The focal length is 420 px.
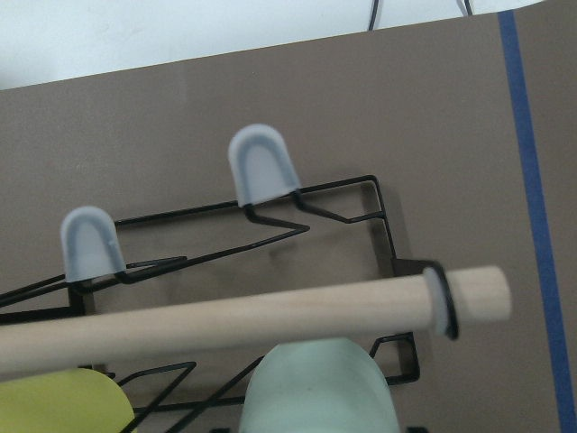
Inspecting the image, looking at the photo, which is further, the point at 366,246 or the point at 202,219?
the point at 202,219

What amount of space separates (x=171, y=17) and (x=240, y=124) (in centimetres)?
21.3

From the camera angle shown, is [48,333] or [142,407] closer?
[48,333]

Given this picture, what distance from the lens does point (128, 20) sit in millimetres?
447

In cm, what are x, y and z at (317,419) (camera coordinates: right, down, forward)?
(0.9, 6.3, 13.1)

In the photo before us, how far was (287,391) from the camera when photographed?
0.491 ft

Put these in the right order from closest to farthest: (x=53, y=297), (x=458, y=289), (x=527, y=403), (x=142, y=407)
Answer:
(x=458, y=289) < (x=527, y=403) < (x=142, y=407) < (x=53, y=297)

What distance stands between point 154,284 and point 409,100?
222 millimetres

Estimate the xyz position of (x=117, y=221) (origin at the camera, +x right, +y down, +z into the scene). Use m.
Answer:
(-0.127, 0.002, 0.311)

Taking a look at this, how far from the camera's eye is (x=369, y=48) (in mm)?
296

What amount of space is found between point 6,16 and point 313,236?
0.454m

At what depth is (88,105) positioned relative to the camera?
0.328 m

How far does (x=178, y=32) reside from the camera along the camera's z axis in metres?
0.436

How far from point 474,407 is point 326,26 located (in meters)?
0.350

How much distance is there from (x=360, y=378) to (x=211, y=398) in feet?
0.507

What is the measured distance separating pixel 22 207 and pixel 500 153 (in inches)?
13.98

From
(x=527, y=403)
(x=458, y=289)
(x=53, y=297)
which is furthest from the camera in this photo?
(x=53, y=297)

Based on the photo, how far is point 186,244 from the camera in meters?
0.303

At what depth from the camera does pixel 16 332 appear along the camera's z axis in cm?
11.9

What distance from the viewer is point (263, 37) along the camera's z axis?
0.420m

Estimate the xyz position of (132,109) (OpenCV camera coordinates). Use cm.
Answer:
(-12.0, -8.4, 32.2)

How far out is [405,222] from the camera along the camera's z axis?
11.04 inches

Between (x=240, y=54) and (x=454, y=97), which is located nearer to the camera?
(x=454, y=97)
